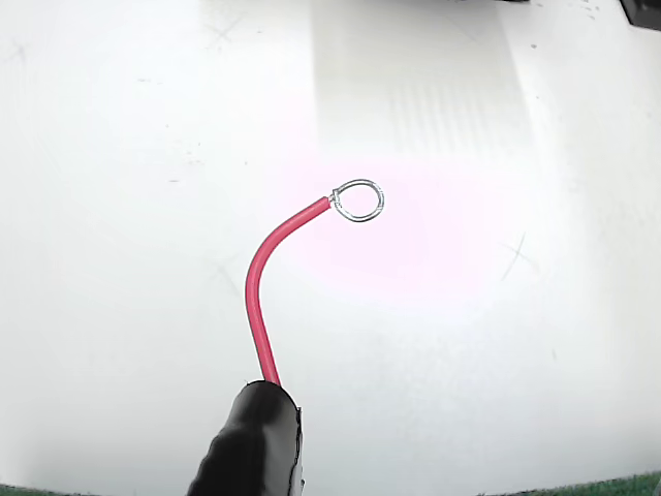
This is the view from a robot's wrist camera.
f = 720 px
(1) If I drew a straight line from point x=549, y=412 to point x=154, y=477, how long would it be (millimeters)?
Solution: 140 millimetres
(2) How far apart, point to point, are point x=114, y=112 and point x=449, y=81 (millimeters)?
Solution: 145 millimetres
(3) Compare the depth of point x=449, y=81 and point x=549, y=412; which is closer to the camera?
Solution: Point x=549, y=412
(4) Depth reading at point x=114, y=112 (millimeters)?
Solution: 285 millimetres
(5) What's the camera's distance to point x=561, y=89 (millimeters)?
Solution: 299 millimetres
